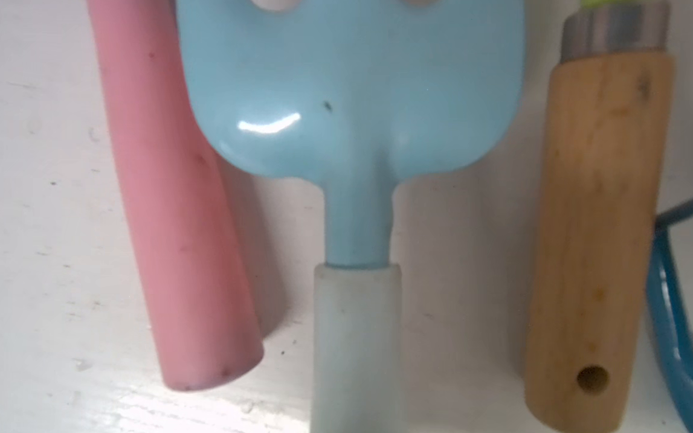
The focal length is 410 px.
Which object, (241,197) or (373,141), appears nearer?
(373,141)

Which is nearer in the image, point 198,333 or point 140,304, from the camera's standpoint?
point 198,333

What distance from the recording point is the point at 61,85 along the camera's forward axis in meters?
0.113

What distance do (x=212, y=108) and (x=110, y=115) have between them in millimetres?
33

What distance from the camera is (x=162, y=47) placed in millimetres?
98

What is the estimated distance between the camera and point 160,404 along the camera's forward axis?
0.116 metres

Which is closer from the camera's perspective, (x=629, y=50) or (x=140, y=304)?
(x=629, y=50)

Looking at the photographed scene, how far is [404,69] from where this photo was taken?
79 millimetres

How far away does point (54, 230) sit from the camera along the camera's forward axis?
0.376 feet

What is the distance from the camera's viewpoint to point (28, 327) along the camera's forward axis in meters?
0.117

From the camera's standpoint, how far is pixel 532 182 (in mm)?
108

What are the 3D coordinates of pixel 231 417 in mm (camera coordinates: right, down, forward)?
(-34, 56, 116)

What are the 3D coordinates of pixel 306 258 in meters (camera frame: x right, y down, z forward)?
(-0.011, 0.011, 0.112)

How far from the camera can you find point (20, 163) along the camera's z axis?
4.48 inches

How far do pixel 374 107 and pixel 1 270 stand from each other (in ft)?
0.379

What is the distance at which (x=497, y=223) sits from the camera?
109 millimetres

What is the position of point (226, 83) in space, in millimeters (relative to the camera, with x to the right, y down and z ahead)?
(-23, -23, 80)

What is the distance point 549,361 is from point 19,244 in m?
0.145

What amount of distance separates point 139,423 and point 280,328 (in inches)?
2.04

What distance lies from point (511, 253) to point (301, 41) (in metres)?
0.072
